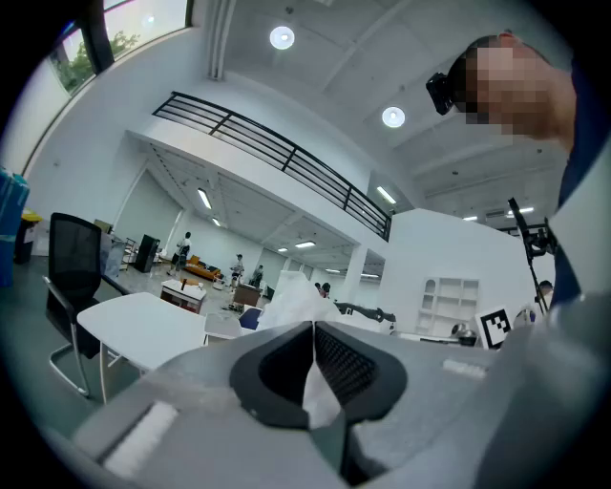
<question>does the camera sit more than 5 meters from the spot at pixel (x=386, y=328)</question>
<answer>No</answer>
<question>Is the spot at pixel (x=423, y=255) or is the spot at pixel (x=237, y=241) the farther one from the camera?</question>
<answer>spot at pixel (x=237, y=241)</answer>
<question>Which of the spot at pixel (x=179, y=228) and the spot at pixel (x=237, y=165) is the camera farther from?</question>
<answer>spot at pixel (x=179, y=228)</answer>
